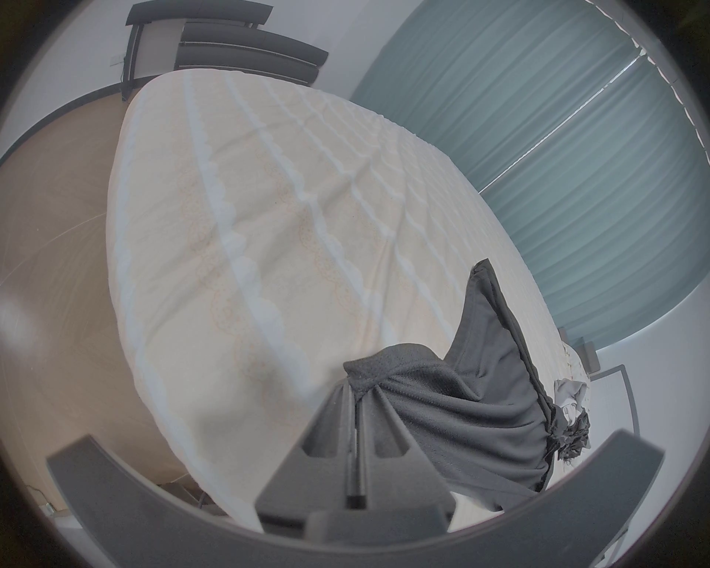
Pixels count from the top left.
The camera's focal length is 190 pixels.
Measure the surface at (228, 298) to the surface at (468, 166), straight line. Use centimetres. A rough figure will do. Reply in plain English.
The distance from the surface at (228, 298) to the surface at (468, 166) is 172 centimeters.
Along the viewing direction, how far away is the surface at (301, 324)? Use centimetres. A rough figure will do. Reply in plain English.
The surface at (301, 324) is at a depth of 12 centimeters.
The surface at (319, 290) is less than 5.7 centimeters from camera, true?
Nope.
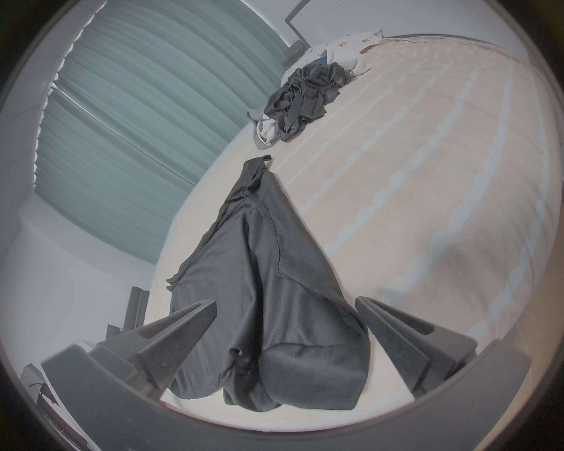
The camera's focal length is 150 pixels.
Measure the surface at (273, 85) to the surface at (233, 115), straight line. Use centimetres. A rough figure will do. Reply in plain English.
The distance from the surface at (273, 85) to the surface at (233, 115) is 49 centimeters.
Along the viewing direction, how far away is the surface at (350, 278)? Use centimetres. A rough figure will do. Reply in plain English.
The surface at (350, 278) is at a depth of 13 centimeters.
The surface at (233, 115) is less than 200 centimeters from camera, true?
Yep.
